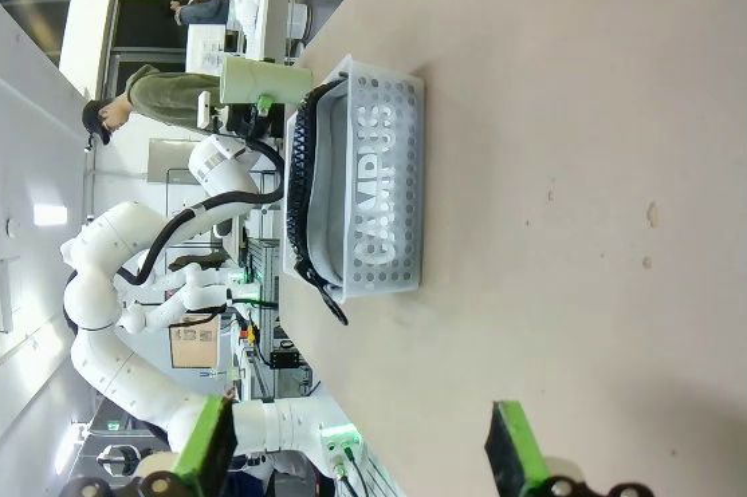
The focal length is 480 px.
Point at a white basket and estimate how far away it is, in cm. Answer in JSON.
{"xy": [374, 224], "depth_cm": 42.6}
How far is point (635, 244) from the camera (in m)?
0.20
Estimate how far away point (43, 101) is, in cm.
327.4
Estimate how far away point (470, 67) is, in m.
0.35
